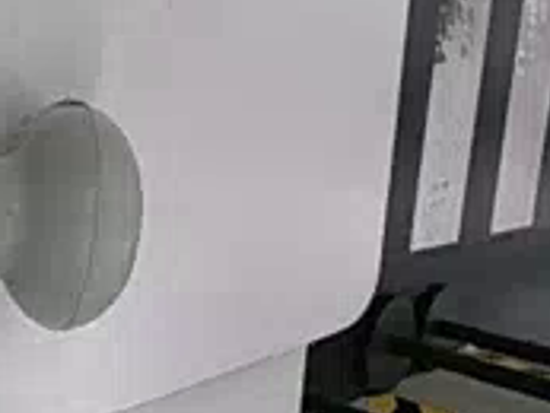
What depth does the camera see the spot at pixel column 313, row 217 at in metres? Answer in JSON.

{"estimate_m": 0.40}

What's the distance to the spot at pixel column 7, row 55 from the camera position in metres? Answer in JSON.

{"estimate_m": 0.23}

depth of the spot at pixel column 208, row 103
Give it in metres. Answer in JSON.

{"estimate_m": 0.32}

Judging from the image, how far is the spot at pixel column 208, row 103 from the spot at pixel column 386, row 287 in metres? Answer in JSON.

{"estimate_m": 1.98}

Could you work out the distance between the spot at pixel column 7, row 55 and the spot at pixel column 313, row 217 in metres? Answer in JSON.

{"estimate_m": 0.21}

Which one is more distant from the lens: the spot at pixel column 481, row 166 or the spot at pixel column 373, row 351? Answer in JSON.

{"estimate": "spot at pixel column 481, row 166"}

